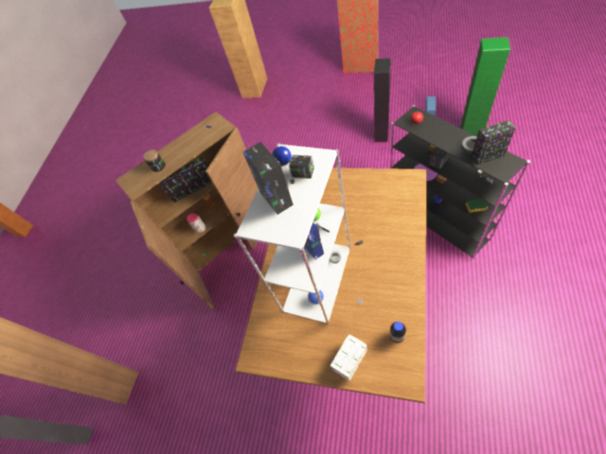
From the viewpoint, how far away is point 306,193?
3.452 feet

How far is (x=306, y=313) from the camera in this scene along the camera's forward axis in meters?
1.48

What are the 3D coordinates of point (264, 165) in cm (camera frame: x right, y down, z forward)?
(-9.4, -15.0, 89.9)

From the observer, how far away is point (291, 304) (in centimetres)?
151.8

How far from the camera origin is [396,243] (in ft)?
5.25

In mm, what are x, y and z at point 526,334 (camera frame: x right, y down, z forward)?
(1305, 626, 2127)

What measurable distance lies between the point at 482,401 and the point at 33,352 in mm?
2265

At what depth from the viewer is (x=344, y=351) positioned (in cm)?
131.3

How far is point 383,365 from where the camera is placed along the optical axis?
52.63 inches

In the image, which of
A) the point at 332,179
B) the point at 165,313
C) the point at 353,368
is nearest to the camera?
the point at 353,368

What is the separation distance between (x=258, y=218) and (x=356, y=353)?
63.1cm

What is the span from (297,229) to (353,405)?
1518mm

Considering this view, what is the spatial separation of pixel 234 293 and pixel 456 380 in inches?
59.55

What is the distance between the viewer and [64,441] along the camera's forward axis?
6.725 ft

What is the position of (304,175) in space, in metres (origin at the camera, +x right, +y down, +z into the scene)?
(0.004, -0.152, 1.072)

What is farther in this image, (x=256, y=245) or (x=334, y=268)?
(x=256, y=245)

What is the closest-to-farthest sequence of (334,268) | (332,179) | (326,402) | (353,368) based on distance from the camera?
(353,368), (334,268), (332,179), (326,402)

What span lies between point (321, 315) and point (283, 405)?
985mm

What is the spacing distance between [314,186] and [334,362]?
0.65 m

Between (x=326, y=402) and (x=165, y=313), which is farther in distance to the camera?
(x=165, y=313)

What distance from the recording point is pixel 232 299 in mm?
2577

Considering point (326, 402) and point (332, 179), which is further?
point (326, 402)

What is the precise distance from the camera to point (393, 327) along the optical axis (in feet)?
4.29
